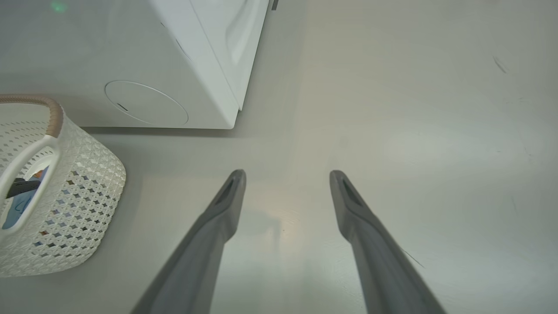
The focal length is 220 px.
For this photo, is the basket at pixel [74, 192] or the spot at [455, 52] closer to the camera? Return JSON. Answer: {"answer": "basket at pixel [74, 192]"}
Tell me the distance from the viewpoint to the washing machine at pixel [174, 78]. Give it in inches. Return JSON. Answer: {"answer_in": 10.3}
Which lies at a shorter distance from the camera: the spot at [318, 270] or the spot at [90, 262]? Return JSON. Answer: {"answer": "spot at [318, 270]"}
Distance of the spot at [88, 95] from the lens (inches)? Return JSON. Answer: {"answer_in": 12.2}
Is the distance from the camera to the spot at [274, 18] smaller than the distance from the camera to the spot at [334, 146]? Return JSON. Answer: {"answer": false}
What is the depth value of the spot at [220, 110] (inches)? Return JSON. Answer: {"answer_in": 12.6}
